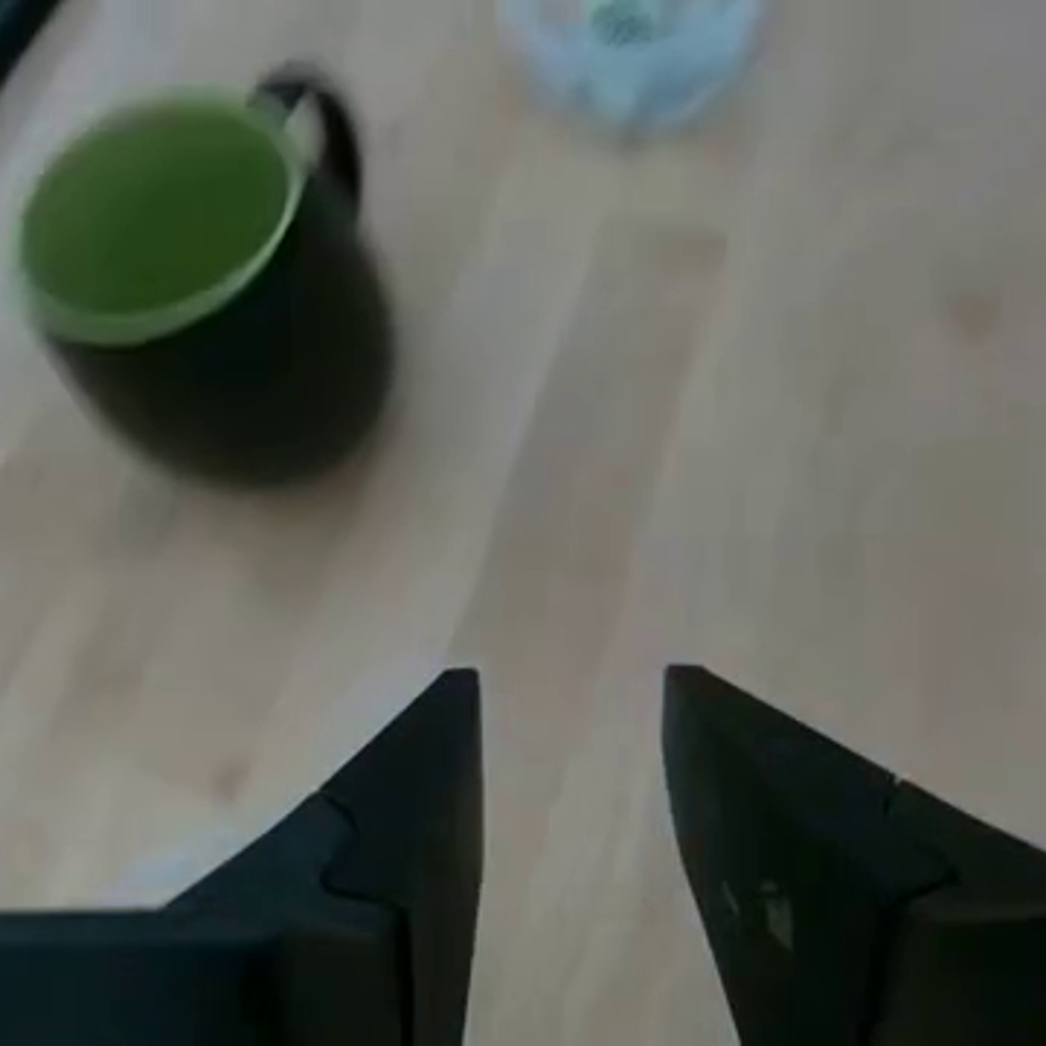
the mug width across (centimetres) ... 9.2
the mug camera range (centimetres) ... 28.8
